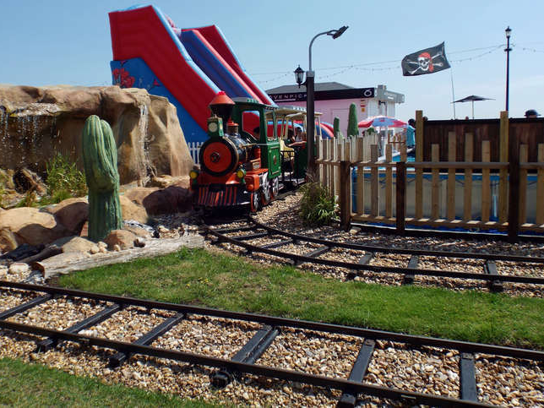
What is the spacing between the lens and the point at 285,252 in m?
6.98

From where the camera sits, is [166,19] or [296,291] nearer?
[296,291]

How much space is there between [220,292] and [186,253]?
1.82 m

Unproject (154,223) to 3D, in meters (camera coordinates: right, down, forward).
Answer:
(-2.25, 0.37, 9.40)

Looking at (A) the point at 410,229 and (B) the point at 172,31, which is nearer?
(A) the point at 410,229

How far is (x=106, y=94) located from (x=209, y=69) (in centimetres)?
879

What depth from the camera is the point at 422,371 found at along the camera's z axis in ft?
11.9

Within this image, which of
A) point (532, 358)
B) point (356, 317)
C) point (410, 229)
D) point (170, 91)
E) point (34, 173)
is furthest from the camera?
point (170, 91)

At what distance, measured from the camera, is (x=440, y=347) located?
390 cm

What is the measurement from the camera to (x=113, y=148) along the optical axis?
8062 mm

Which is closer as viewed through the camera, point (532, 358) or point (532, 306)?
point (532, 358)

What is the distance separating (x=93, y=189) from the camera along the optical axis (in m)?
7.82

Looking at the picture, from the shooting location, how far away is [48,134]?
1144 centimetres

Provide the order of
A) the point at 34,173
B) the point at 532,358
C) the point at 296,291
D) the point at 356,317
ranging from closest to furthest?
the point at 532,358 → the point at 356,317 → the point at 296,291 → the point at 34,173

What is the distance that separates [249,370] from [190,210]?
750cm

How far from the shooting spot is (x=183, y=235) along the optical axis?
8531 millimetres

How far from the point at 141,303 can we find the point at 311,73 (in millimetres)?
7481

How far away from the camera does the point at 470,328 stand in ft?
13.8

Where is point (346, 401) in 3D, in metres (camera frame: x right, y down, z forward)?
(0.48, 1.28, 3.20)

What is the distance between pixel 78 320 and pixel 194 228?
4182 millimetres

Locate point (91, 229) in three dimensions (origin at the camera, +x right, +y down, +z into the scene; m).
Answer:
(-2.89, 0.41, 7.89)

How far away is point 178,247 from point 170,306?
247cm

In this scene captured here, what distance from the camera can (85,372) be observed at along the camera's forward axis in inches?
153
